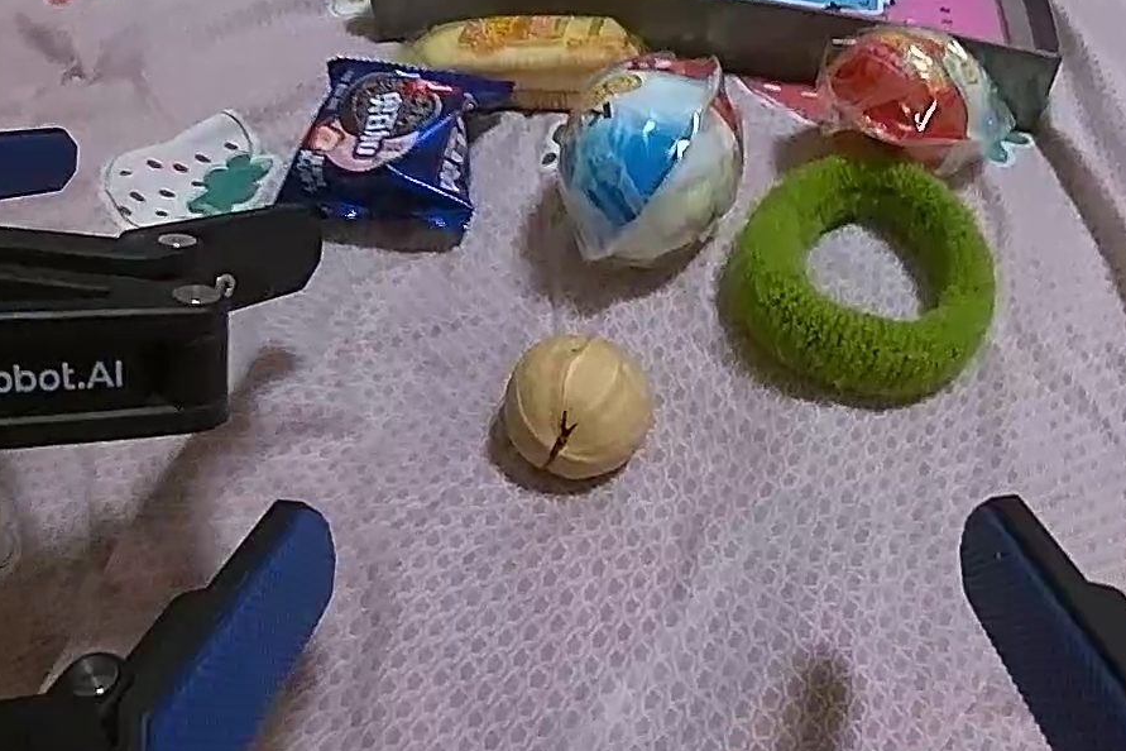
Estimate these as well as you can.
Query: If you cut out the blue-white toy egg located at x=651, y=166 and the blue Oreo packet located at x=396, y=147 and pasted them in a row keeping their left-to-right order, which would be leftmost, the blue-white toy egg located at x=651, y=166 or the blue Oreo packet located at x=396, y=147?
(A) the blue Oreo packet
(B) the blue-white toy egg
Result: A
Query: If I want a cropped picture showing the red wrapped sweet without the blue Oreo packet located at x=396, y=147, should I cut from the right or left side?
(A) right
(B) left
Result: B
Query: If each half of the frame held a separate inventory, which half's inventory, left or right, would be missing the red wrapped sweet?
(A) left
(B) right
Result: A
